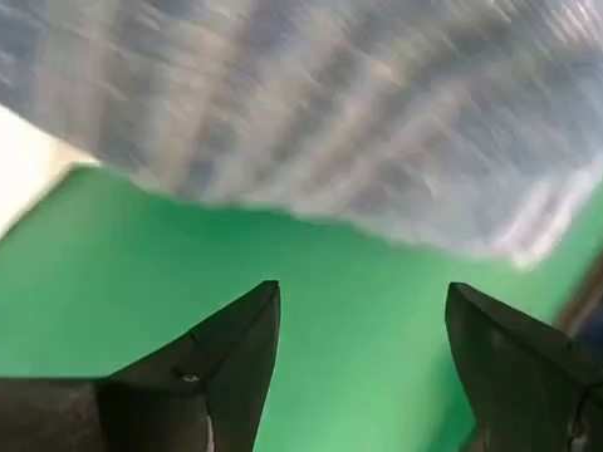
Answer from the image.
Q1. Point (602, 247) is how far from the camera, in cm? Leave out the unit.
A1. 21.4

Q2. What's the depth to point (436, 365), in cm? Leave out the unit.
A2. 20.8

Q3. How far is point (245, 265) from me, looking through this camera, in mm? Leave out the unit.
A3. 172

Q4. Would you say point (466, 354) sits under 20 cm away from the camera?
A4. yes

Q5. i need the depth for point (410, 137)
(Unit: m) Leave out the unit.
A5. 0.165

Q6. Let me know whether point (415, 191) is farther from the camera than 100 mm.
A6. yes

